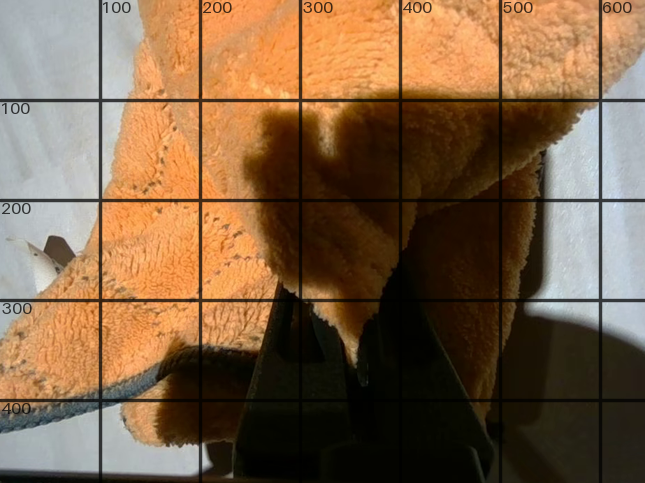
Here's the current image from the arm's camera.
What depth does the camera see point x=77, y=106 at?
about 151 millimetres
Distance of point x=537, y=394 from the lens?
about 147 millimetres
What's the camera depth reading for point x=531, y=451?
about 150 millimetres
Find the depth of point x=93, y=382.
about 135 millimetres
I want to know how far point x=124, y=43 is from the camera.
about 146 millimetres
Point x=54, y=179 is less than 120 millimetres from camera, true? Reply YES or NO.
NO
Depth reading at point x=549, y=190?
about 137 millimetres
